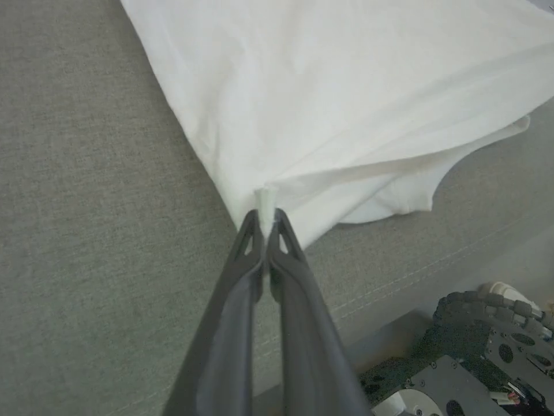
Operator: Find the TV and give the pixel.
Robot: TV not found
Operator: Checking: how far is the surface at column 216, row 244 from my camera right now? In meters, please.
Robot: 0.157 m
